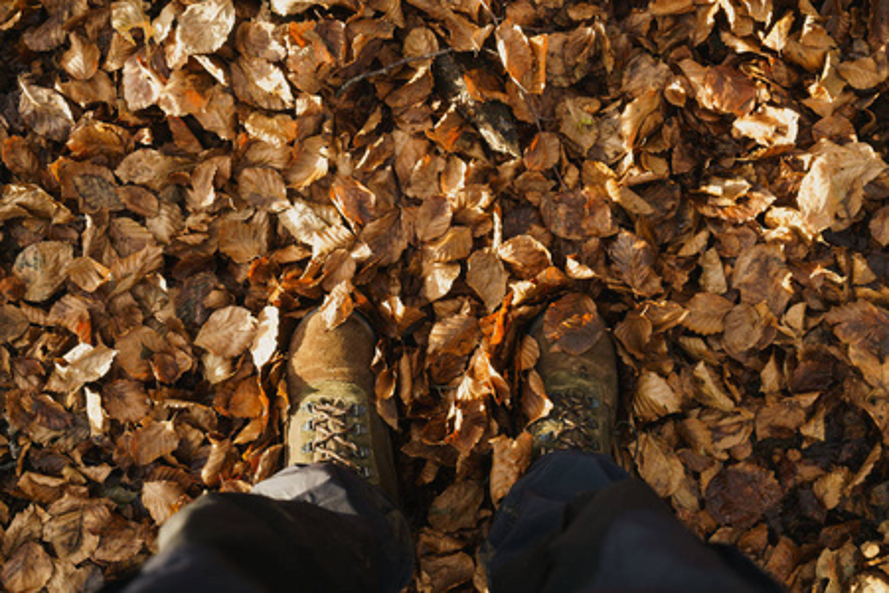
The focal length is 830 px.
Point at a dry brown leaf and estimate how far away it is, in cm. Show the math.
Location: (741, 495)
Edges: (708, 507), (777, 483)
Size in the image = sqrt((777 - 708)**2 + (507 - 483)**2) = 73 px
Physical size ~ 8.0 cm
Depth = focal length * physical size / size in the image = 830 * 8.0 / 73 = 91.0 cm
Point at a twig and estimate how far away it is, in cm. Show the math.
Location: (390, 68)
Edges: (336, 91), (451, 48)
Size in the image = sqrt((451 - 336)**2 + (91 - 48)**2) = 123 px
Physical size ~ 13.6 cm
Depth = focal length * physical size / size in the image = 830 * 13.6 / 123 = 91.8 cm
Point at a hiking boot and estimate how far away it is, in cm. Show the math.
Location: (336, 402)
Edges: (315, 313), (394, 499)
Size in the image = sqrt((394 - 315)**2 + (499 - 313)**2) = 202 px
Physical size ~ 22.3 cm
Depth = focal length * physical size / size in the image = 830 * 22.3 / 202 = 91.6 cm
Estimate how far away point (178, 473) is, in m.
0.913
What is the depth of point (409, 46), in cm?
90.9
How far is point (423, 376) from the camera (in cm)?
91.0
